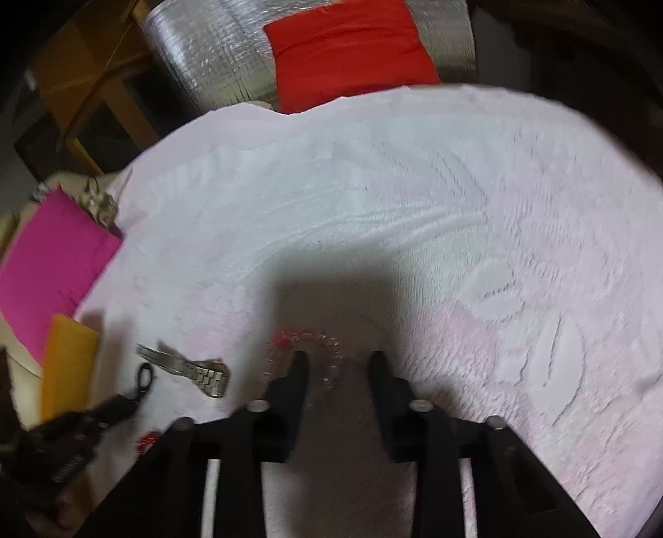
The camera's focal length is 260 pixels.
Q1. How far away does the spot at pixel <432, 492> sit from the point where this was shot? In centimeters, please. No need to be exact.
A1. 4 centimeters

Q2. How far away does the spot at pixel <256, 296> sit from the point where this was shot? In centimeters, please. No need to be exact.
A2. 17 centimeters

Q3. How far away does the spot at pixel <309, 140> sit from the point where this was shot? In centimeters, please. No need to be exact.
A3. 28 centimeters

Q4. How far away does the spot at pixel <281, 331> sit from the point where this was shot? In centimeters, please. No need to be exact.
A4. 15 centimeters

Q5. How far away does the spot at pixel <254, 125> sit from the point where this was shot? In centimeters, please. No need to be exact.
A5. 37 centimeters

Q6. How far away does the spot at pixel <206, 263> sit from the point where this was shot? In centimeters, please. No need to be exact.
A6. 21 centimeters

